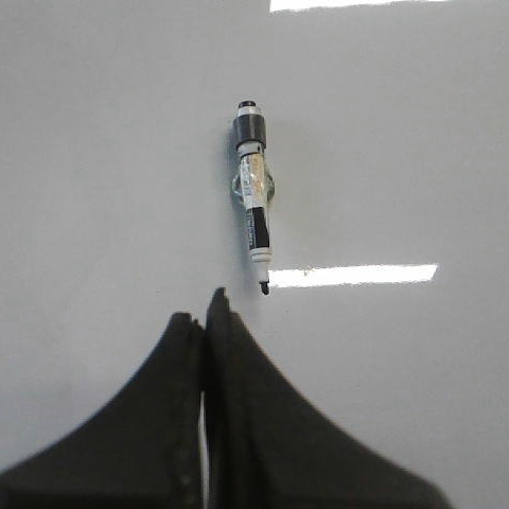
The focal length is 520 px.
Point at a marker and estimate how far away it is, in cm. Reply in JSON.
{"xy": [252, 182], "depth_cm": 35.4}
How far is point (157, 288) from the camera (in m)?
0.371
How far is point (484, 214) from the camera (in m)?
0.368
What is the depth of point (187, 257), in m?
0.374
